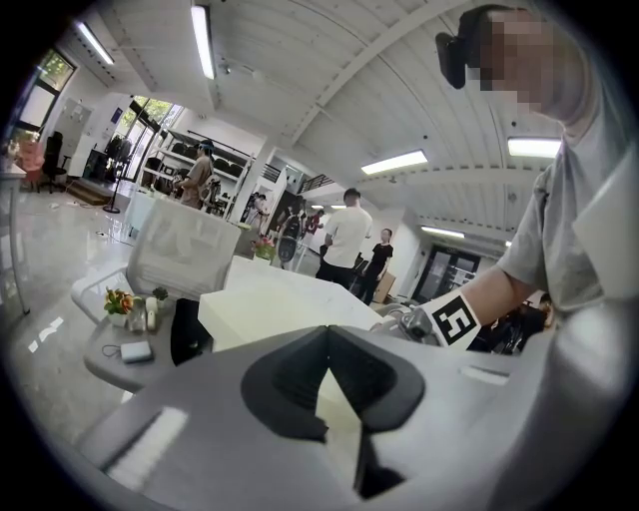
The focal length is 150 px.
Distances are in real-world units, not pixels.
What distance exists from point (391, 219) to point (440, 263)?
8.392ft

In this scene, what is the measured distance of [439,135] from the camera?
1349 mm

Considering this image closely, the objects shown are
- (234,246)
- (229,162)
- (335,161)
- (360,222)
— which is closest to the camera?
(234,246)

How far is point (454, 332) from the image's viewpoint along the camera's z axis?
6.08 inches

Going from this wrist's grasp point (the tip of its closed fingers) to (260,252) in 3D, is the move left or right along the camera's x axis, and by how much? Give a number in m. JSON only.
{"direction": "left", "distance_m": 0.268}

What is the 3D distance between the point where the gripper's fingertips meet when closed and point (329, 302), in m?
0.56

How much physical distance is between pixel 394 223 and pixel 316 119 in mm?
3217

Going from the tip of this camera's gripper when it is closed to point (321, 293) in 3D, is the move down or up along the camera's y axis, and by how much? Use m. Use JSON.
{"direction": "down", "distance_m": 0.146}

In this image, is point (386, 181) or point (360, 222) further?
point (386, 181)

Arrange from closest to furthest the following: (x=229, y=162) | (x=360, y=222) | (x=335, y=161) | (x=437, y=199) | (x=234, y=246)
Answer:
(x=234, y=246), (x=360, y=222), (x=229, y=162), (x=437, y=199), (x=335, y=161)

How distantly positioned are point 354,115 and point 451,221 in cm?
347.0

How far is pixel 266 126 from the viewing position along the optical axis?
259.9cm

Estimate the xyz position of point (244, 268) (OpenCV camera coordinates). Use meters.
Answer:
(-0.326, 0.065, 0.582)

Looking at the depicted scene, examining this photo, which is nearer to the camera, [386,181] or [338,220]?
[338,220]

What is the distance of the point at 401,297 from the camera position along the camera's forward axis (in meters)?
4.57

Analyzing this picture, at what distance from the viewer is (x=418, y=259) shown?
456.0 centimetres

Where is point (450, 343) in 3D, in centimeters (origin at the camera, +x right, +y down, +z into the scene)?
(17.7, 12.6, 15.1)

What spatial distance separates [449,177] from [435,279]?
3.93 metres

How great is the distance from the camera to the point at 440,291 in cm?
425.2

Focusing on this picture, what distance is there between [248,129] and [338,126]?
199.3cm

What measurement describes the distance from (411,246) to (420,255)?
70.0 cm

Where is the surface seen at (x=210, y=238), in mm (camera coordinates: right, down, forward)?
(-480, -65, 555)

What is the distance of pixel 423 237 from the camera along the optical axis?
4405 mm

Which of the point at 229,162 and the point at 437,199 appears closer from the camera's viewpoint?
the point at 229,162

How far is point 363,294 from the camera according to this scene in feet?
8.82

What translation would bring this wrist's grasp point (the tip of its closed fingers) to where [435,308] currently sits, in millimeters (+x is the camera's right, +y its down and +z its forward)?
(151, 25, 65)

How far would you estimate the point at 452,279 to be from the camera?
406.4cm
